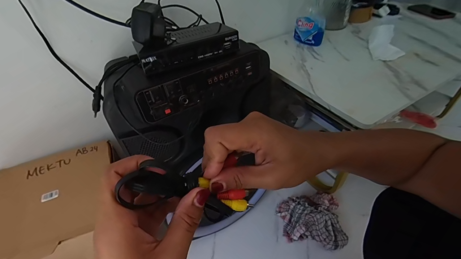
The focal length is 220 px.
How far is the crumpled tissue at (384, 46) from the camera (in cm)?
61.6
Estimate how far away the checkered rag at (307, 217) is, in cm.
64.9
